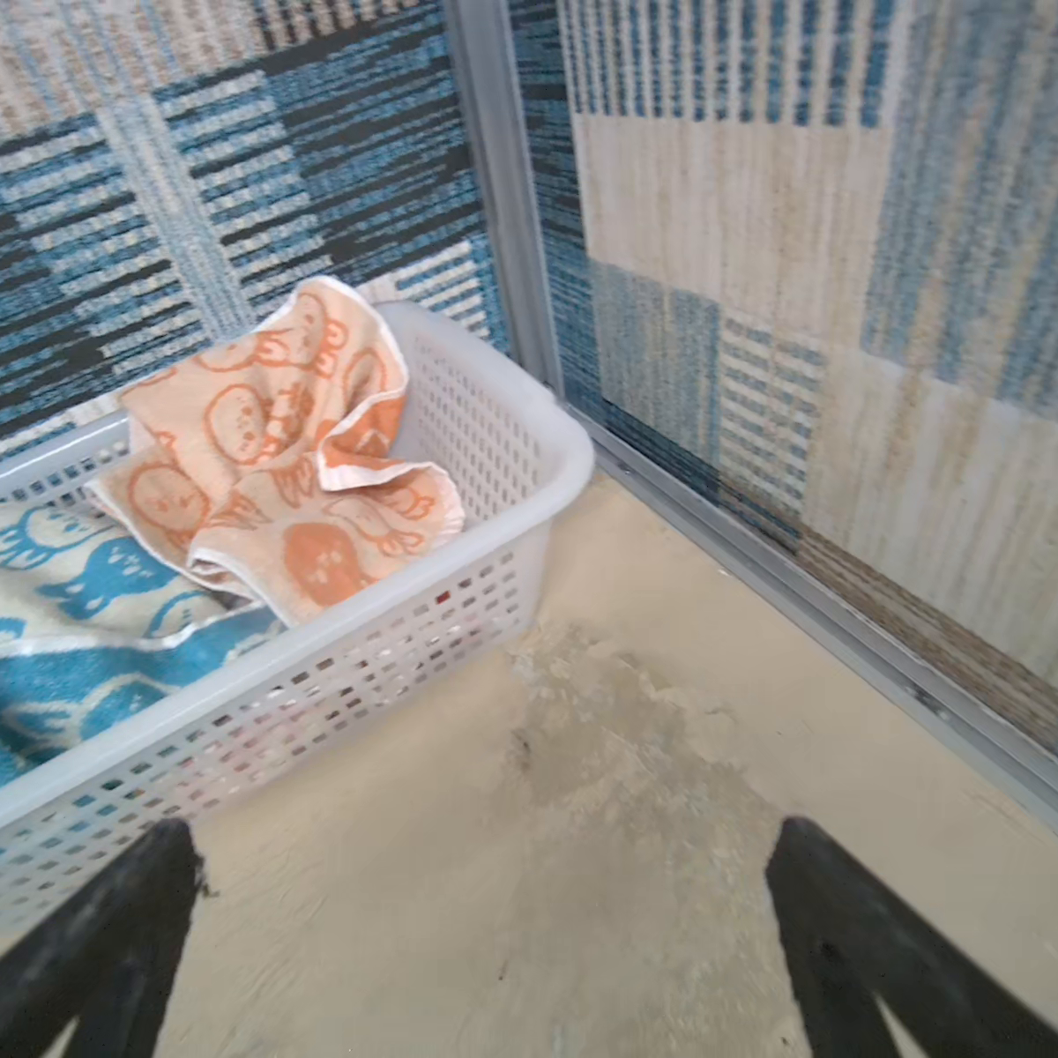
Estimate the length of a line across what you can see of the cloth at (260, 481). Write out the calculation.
Real size ≈ 18.8 cm
Opposite edges: (149, 549), (404, 393)
Apparent size = √((404 − 149)² + (549 − 393)²) = 299 px
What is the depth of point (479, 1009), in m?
0.21
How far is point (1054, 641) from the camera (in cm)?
24.8
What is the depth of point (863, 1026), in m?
0.08
